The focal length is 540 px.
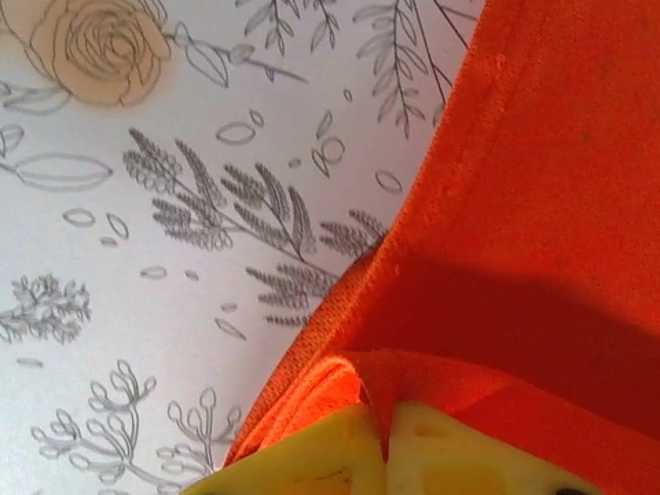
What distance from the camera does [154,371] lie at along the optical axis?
145mm

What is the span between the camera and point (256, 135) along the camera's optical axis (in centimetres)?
13.1

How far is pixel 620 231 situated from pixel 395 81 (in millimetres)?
77

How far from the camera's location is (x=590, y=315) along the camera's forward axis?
0.15 meters

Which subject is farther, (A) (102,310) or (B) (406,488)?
(A) (102,310)

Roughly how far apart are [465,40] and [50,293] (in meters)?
0.12

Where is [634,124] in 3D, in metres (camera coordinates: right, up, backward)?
(0.083, 0.033, -0.137)

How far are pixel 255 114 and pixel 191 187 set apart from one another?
23 millimetres

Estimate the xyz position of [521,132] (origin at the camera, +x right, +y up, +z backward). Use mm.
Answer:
(50, 30, -135)

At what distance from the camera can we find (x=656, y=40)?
13.2 cm

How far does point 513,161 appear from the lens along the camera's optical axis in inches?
5.39

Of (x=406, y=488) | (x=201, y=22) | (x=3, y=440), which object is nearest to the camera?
(x=406, y=488)

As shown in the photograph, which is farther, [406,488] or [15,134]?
[15,134]

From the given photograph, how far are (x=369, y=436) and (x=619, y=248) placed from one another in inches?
4.16

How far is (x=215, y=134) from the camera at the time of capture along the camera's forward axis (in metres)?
0.13

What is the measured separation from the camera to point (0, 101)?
4.89 inches

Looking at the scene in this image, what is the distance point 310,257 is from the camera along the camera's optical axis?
0.462 ft

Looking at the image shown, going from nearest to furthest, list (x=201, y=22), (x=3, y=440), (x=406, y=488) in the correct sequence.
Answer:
(x=406, y=488) → (x=201, y=22) → (x=3, y=440)

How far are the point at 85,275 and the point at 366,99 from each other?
0.267 feet

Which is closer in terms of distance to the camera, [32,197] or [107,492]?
[32,197]

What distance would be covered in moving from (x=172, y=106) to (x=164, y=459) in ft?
0.31

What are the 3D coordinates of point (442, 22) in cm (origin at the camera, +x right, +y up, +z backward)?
(2.7, 5.5, -12.8)

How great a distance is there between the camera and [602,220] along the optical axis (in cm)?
14.4
